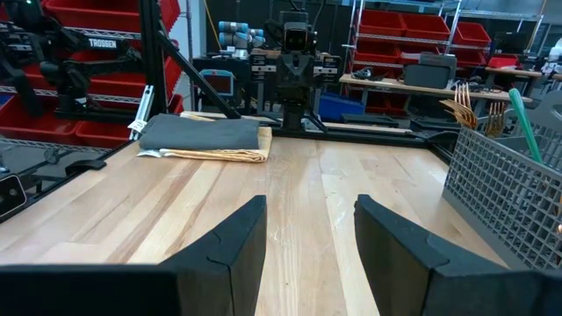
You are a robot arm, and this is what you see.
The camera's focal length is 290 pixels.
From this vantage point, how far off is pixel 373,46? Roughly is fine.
The depth is 3.64 m.

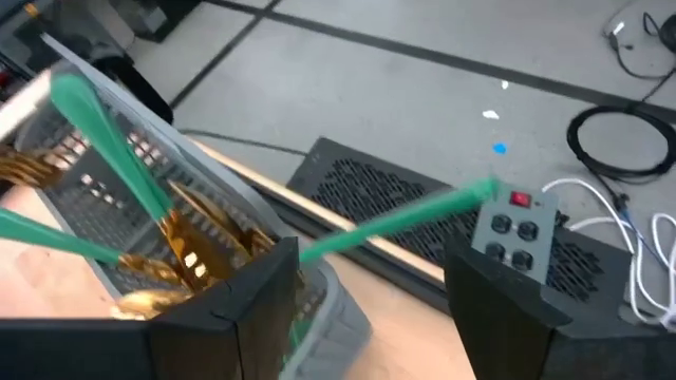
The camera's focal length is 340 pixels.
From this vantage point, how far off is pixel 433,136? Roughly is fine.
The depth is 1.29 m.

